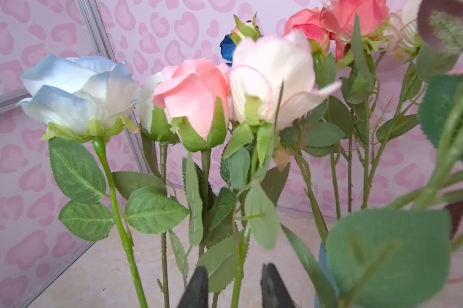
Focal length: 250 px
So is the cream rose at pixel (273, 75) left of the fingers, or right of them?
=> right
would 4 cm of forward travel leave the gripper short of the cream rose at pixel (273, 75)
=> yes
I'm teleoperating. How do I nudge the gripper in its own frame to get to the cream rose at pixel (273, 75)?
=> right: 2.5 cm, up: 5.3 cm and forward: 8.0 cm
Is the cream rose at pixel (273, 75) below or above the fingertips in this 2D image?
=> above
